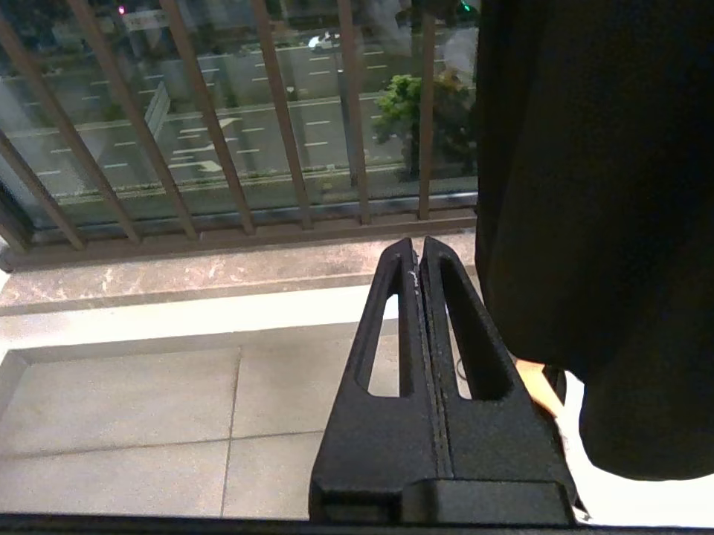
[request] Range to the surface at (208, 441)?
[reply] It's 112.2cm away.
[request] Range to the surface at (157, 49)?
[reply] It's 78.1cm away.
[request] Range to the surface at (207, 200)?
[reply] It's 104.0cm away.
